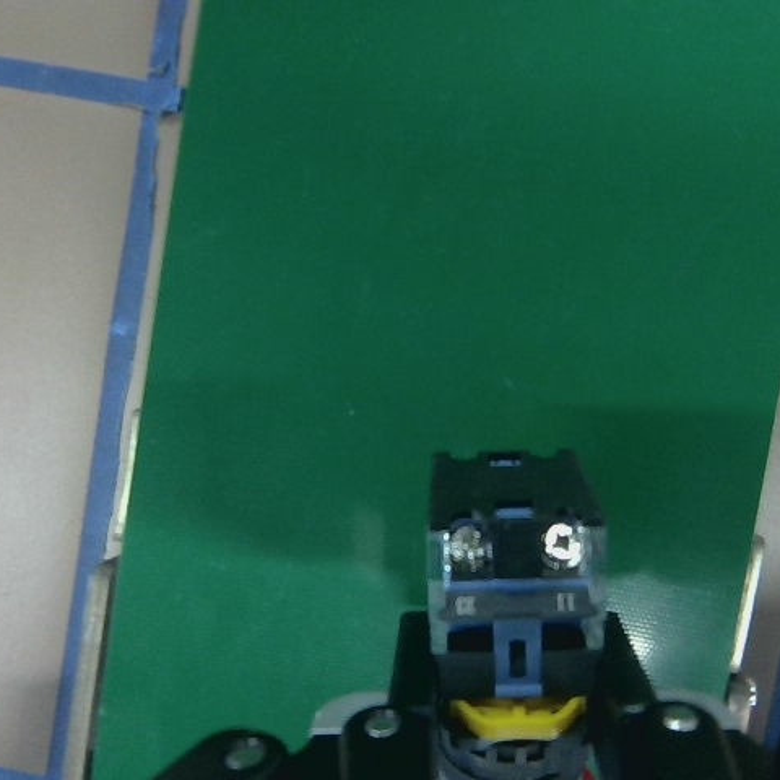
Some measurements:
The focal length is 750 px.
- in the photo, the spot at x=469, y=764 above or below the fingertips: below
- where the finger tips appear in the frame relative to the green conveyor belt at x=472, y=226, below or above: below
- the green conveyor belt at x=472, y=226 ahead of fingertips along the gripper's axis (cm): 4
